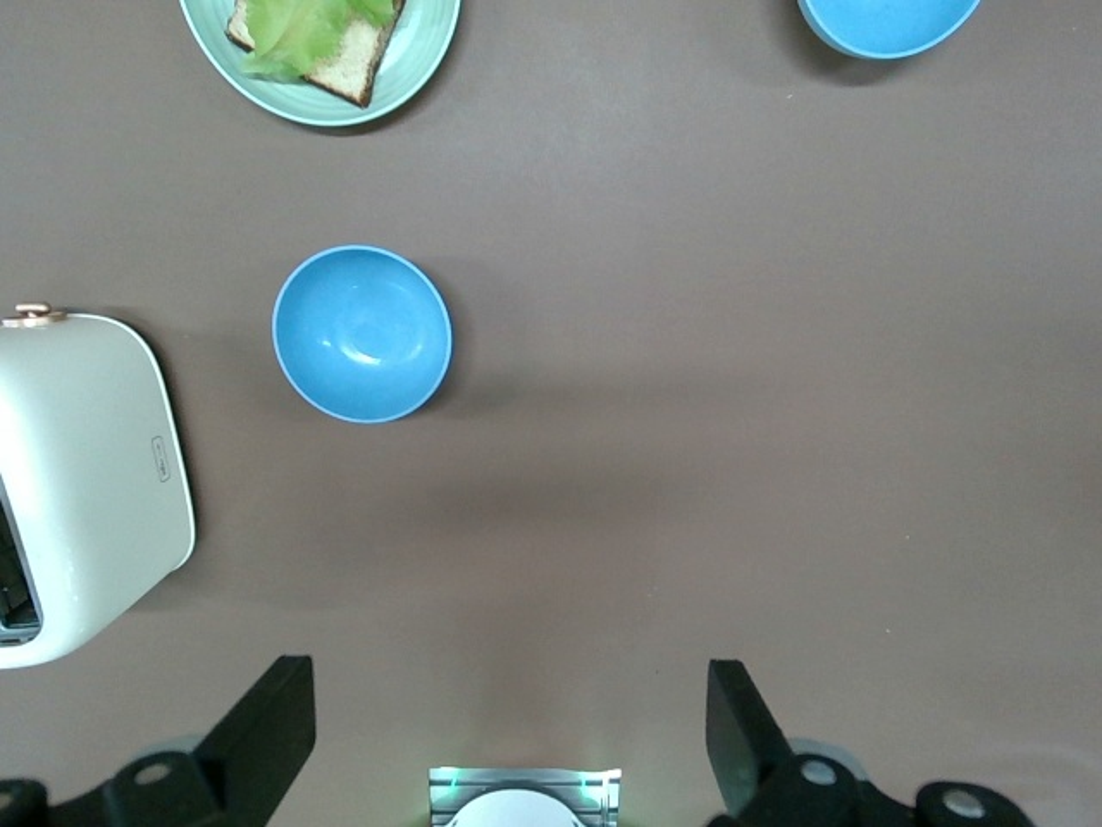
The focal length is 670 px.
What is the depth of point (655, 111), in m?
0.511
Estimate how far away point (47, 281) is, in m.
0.538
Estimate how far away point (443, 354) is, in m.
0.513
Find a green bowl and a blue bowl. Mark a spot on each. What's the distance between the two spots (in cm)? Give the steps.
Green bowl: at (419, 42), depth: about 48.7 cm
Blue bowl: at (362, 328), depth: about 53.9 cm
Gap in the image plane: about 21.1 cm
Depth gap = 53.9 - 48.7 = 5.2 cm
Straight-line distance = sqrt(gap in the image plane^2 + depth gap^2) = sqrt(21.1^2 + 5.2^2) = 21.7 cm
